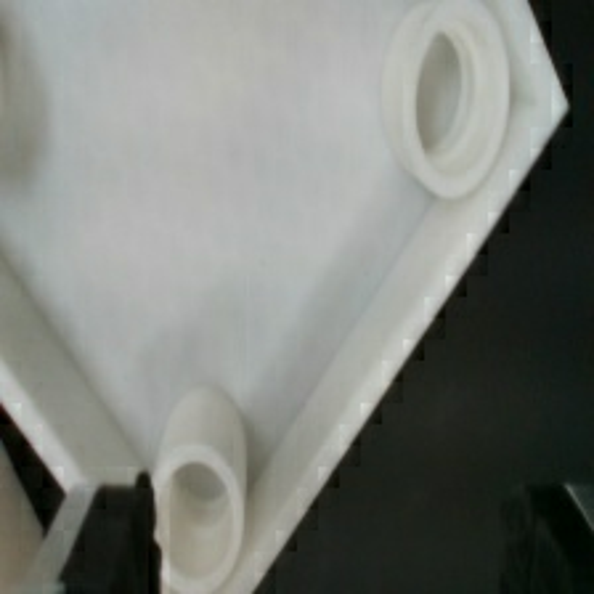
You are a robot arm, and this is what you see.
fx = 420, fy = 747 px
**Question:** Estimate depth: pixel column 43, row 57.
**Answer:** About 0.139m.

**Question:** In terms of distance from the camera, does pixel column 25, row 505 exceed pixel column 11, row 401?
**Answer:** Yes.

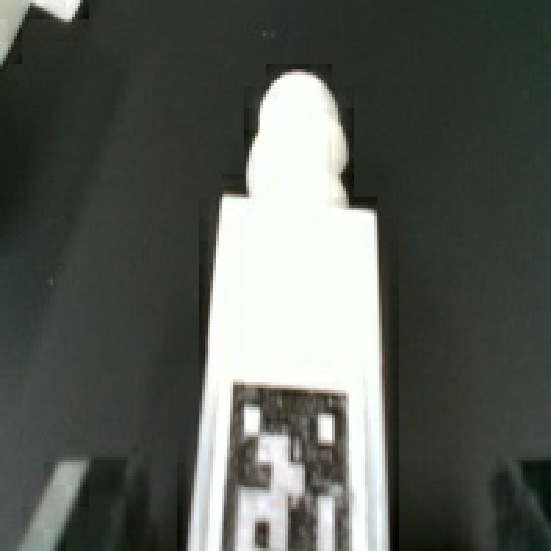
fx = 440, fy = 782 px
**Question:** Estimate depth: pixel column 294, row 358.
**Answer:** About 0.073m.

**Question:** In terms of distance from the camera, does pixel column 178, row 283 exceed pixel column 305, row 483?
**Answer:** Yes.

